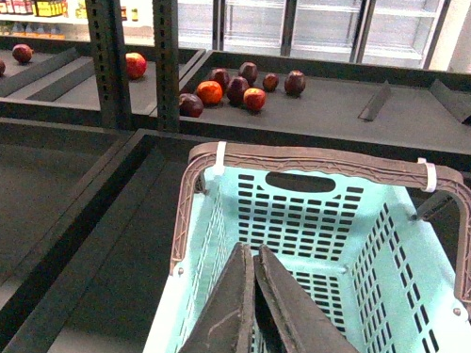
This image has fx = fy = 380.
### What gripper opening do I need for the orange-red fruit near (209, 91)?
approximately 0.084 m

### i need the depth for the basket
approximately 0.599 m

